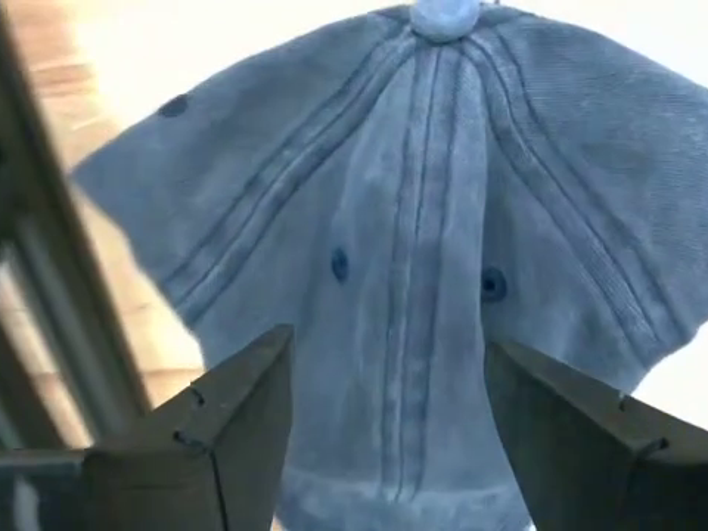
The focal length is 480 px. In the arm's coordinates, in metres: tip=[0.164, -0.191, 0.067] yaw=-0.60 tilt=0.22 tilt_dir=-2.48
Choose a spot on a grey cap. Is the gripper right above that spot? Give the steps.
Grey cap: at (421, 189)
Spot straight below the gripper: (391, 284)
Offset right in the image ≈ 0.008 m
Offset up in the image ≈ 0.024 m
Image right, in the arm's axes = (cos(yaw), sin(yaw)) = (cos(-0.60), sin(-0.60)) = (0.825, -0.565)
Image up, in the arm's axes = (-sin(yaw), cos(yaw)) = (0.565, 0.825)
Move = offset right * image right + offset up * image up = 0.008 * (0.825, -0.565) + 0.024 * (0.565, 0.825) = (0.020, 0.015) m
Goal = tip + move = (0.164, -0.191) + (0.020, 0.015) = (0.184, -0.176) m
Length of the move = sqrt(0.020^2 + 0.015^2) = 0.025 m
Lined up (within 0.02 m)? 0.025 >= 0.02, so no
